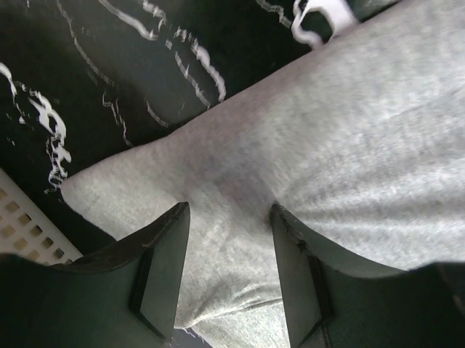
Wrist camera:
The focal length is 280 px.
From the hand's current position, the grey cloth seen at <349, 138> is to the right.
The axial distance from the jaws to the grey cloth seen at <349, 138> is 0.3 inches.
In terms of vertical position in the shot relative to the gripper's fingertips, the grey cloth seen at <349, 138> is further up.
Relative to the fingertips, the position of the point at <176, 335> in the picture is lower.
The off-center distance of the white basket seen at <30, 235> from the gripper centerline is 5.0 inches to the left.
